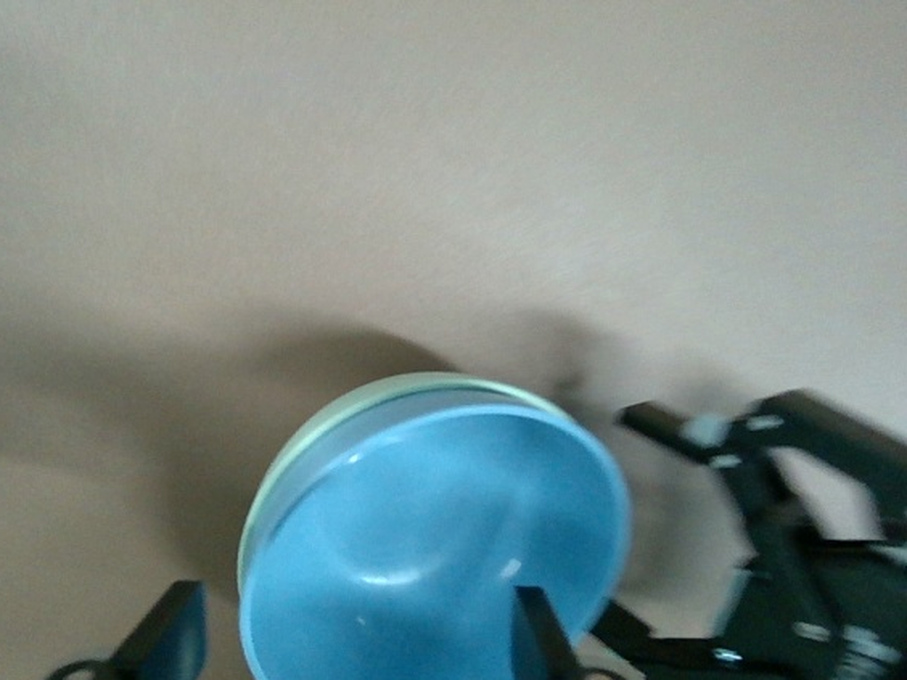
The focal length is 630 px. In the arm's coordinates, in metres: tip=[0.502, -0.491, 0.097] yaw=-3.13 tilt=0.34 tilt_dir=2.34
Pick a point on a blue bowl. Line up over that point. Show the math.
Blue bowl: pixel (443, 579)
Where the gripper would land: (320, 490)
Gap right in the image ≈ 0.047 m
Gap up in the image ≈ -0.042 m
Image right, in the arm's axes = (cos(yaw), sin(yaw)) = (cos(-3.13), sin(-3.13)) = (-1.000, -0.012)
Image up, in the arm's axes = (-sin(yaw), cos(yaw)) = (0.012, -1.000)
Move = gap right × image right + gap up × image up = 0.047 × (-1.000, -0.012) + (-0.042) × (0.012, -1.000) = (-0.048, 0.041) m
New position = tip + move = (0.502, -0.491) + (-0.048, 0.041) = (0.454, -0.450) m
Length of the move = √((-0.048)² + 0.041²) = 0.063 m
Lined up before moving (within 0.02 m)? 0.063 ≥ 0.02, so no
